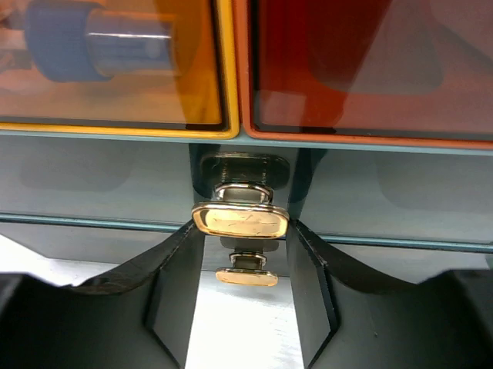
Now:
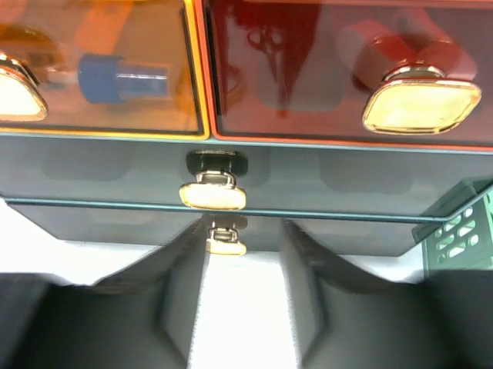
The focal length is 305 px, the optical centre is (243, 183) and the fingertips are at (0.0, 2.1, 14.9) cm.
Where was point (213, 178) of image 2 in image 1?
[240, 194]
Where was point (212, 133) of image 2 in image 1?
[243, 128]
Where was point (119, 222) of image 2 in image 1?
[116, 243]
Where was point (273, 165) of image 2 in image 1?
[324, 175]
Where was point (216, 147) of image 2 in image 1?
[247, 149]
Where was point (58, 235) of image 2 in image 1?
[46, 254]
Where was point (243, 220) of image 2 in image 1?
[274, 242]
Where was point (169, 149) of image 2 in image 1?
[179, 152]
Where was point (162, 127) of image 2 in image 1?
[168, 120]
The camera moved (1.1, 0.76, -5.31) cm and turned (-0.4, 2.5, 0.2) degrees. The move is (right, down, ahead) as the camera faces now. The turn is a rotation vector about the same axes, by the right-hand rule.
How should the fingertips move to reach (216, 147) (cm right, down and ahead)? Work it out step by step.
Match in image 1: (247, 149)
Lens distortion: small
Without the rotation = (247, 149) rotated by (0.4, -2.5, -0.2) degrees = (234, 147)
Parallax in x = 234 - 216 = 18 px
Pixels from centre = 234 - 243 = -9 px
Depth = (focal length × move right - pixels from centre × move ahead) / parallax = (305 × 1.1 - (-9) × (-5.31)) / 18 = (335.5 - 47.79) / 18 = 287.71 / 18 = 16.0 cm
Right of the camera = (x - centre x) × depth / focal length = (216 - 243) × 16.0 / 305 = -1.4 cm
Down from the camera = (y - centre y) × depth / focal length = (147 - 183) × 16.0 / 305 = -1.9 cm
From the fingertips = (right, down, depth) - fingertips = (-1.4, -1.9, 16.0) - (0.0, 2.1, 14.9) = (-1.4, -4.0, 1.1) cm
Would closing now pinch that exact spot? no
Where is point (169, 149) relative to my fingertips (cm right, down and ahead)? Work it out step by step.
Match in image 1: (179, 152)
Lens distortion: small
Without the rotation = (179, 152) rotated by (0.4, -2.5, -0.2) degrees = (165, 150)
Parallax in x = 165 - 169 = -4 px, too small to triangulate
Depth ≈ 15.6 cm
Right of the camera = (x - centre x) × depth / focal length = (169 - 243) × 15.6 / 305 = -3.8 cm
Down from the camera = (y - centre y) × depth / focal length = (149 - 183) × 15.6 / 305 = -1.7 cm
From the fingertips = (right, down, depth) - fingertips = (-3.8, -1.7, 15.6) - (0.0, 2.1, 14.9) = (-3.8, -3.8, 0.7) cm
Would closing now pinch that exact spot? no
